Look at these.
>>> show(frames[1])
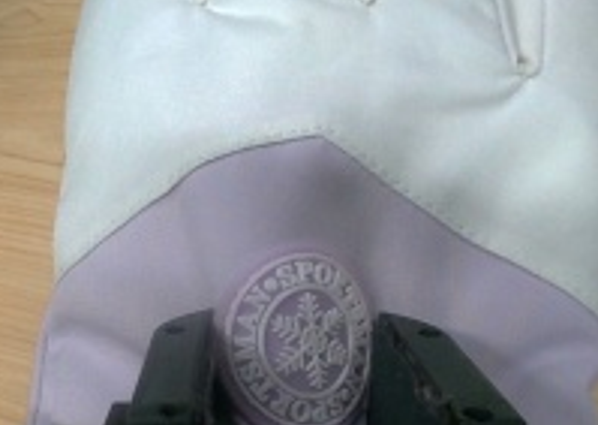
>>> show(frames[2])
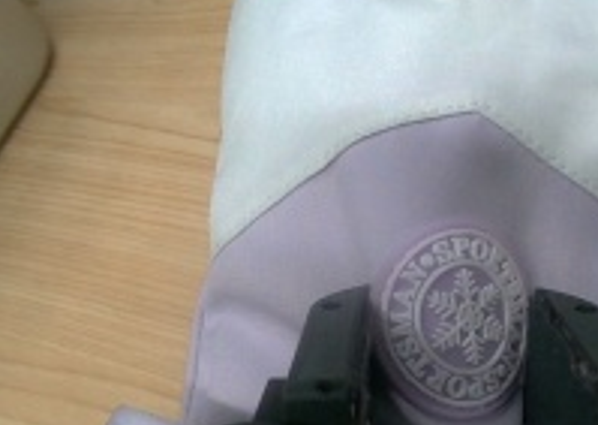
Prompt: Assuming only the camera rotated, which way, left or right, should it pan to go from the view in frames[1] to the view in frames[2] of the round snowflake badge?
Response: left

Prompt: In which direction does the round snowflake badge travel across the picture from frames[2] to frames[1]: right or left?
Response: left

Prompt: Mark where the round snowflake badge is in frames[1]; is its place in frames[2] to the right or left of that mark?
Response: right

